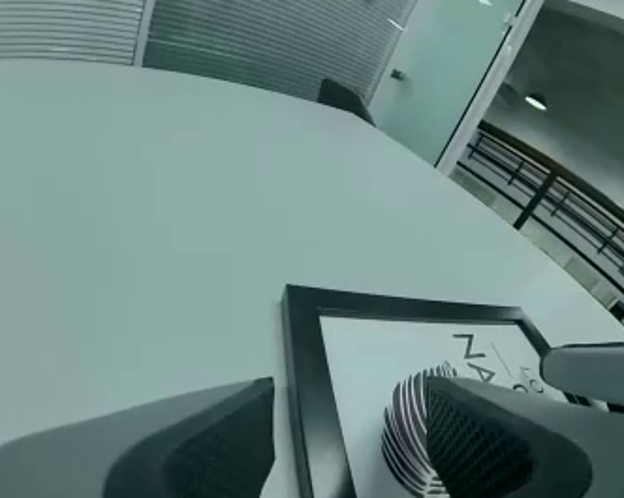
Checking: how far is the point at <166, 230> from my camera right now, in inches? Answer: 7.2 in
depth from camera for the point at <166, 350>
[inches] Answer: 4.9 in
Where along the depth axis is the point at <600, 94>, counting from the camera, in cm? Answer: 306.2 cm
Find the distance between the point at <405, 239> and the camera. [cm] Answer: 27.9 cm
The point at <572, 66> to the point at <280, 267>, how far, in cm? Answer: 594.6 cm
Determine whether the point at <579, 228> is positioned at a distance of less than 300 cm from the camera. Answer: no
